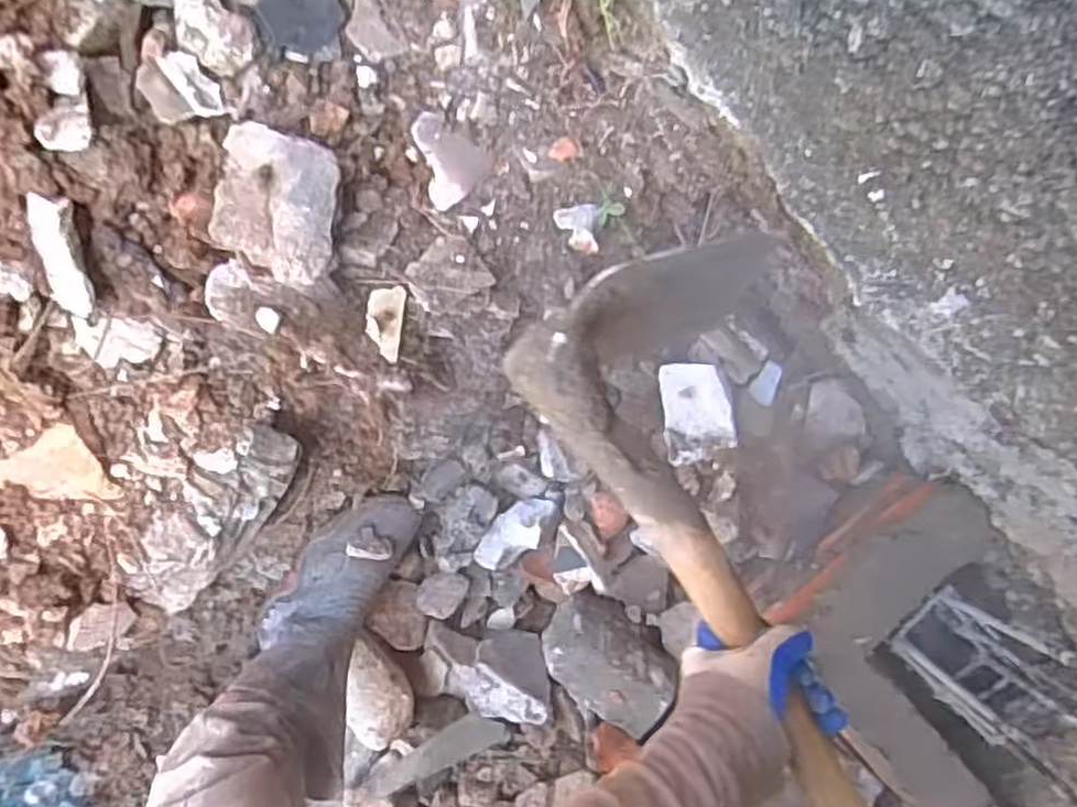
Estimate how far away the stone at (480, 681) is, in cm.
110.2
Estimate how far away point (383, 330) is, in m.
0.76
